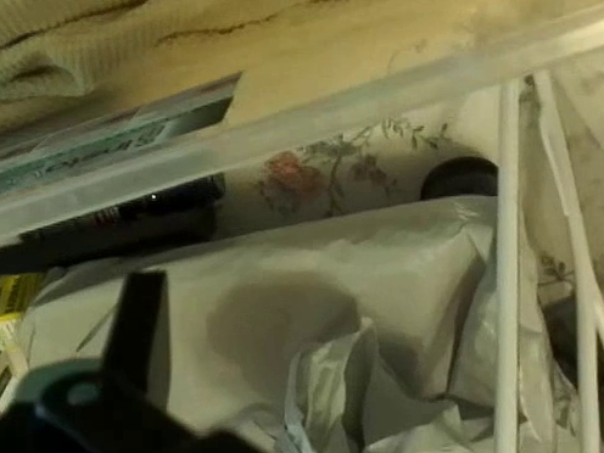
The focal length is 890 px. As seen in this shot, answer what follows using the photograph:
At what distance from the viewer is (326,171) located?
0.539m

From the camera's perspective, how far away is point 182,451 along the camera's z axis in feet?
0.314

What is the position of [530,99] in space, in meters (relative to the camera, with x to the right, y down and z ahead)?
(0.129, -0.073, 0.516)

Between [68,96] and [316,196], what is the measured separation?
161mm

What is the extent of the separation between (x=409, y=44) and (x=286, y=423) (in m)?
0.241

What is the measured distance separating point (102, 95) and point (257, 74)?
4.26 inches

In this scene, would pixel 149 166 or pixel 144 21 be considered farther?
pixel 144 21

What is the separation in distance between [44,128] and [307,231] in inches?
5.78

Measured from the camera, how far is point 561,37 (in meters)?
0.244

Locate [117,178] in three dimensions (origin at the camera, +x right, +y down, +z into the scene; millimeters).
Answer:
(-55, -14, 262)

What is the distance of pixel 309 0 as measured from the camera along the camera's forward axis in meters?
0.482

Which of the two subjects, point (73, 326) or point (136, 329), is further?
point (73, 326)

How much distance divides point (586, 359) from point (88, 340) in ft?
0.859

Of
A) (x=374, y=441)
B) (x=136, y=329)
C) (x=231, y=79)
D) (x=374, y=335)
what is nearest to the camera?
(x=136, y=329)

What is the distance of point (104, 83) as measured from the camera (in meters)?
0.467

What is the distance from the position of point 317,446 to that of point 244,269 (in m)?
0.125

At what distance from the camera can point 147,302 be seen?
140 millimetres

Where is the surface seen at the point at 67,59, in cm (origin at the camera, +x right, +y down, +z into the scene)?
(-12.2, -8.7, 45.5)

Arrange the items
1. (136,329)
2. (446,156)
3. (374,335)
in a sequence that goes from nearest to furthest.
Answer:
(136,329)
(374,335)
(446,156)

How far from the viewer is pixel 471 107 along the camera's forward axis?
0.518m

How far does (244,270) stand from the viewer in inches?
17.79

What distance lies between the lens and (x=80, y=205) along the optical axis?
0.872 ft

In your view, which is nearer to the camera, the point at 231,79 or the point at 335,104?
the point at 335,104
